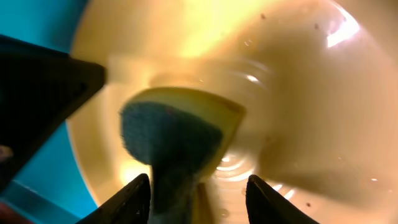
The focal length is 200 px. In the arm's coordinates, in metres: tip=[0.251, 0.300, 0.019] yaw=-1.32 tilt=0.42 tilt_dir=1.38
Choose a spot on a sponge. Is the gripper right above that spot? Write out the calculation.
Sponge: pixel (177, 130)
Where the gripper would land: (196, 185)
Gap right in the picture ~ -0.011 m
Gap up in the picture ~ 0.025 m
Picture right, in the arm's axes = (cos(yaw), sin(yaw)) = (cos(-1.32), sin(-1.32)) = (0.248, -0.969)
Picture up, in the arm's axes = (-sin(yaw), cos(yaw)) = (0.969, 0.248)
Move = gap right * picture right + gap up * picture up = -0.011 * (0.248, -0.969) + 0.025 * (0.969, 0.248) = (0.021, 0.017) m
New position = tip + move = (0.251, 0.300) + (0.021, 0.017) = (0.272, 0.317) m
Length of the move = sqrt(0.021**2 + 0.017**2) = 0.027 m
Lined up (within 0.02 m)? 0.027 >= 0.02, so no
